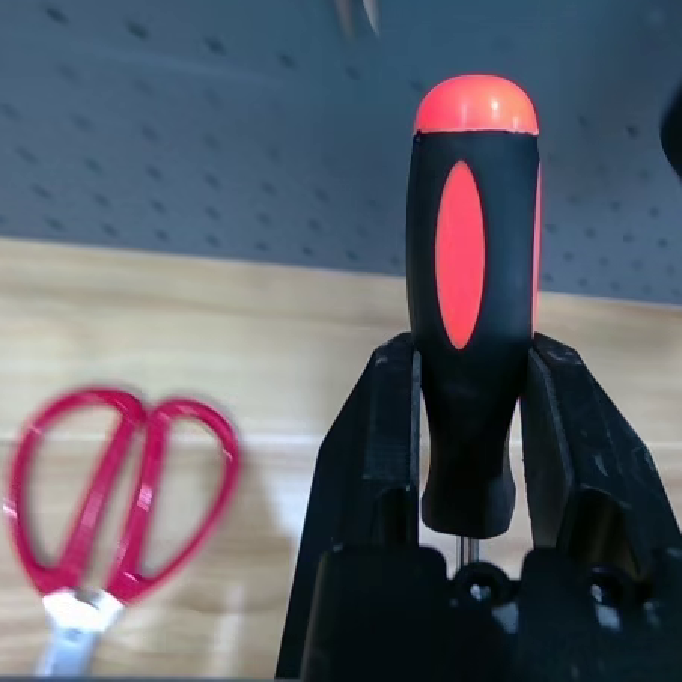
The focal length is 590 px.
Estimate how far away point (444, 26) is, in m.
0.205
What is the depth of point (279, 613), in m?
0.254
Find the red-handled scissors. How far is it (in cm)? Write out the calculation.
Pixel: (91, 518)
Opposite edges: (18, 444), (165, 577)
Size in pixels = √((165 - 18)² + (577 - 444)²) = 198 px
Real size ≈ 8.5 cm
Distance from the camera = focal length · real size / size in pixels = 590 · 8.5 / 198 = 25.3 cm
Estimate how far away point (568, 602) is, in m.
0.060
